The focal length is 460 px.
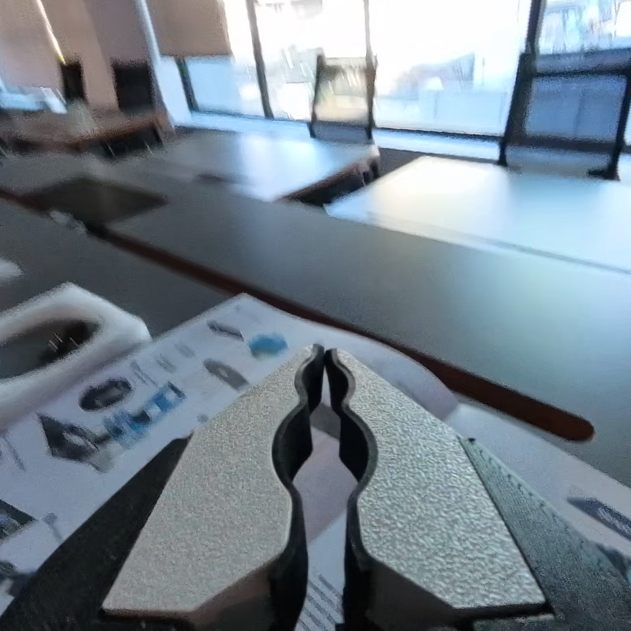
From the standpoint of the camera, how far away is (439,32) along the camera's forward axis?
340.8cm

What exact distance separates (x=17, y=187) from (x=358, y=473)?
826 mm

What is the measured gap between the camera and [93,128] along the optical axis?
2947mm

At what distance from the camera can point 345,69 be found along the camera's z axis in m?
2.704

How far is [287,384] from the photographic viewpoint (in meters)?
0.112

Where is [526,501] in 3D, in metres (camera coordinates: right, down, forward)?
(0.037, 0.033, 0.075)

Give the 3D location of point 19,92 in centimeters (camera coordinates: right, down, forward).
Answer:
(-276.2, -199.6, 487.1)

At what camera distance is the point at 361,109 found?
8.790 feet

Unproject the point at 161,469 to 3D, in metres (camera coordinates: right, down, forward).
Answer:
(-0.029, 0.030, 0.086)

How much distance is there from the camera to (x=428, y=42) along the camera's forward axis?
3479mm

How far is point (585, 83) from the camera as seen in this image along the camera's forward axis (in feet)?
6.333

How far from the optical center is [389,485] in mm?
80

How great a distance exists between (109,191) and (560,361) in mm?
634

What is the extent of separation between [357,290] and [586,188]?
152.5 cm

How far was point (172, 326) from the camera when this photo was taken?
0.361 metres
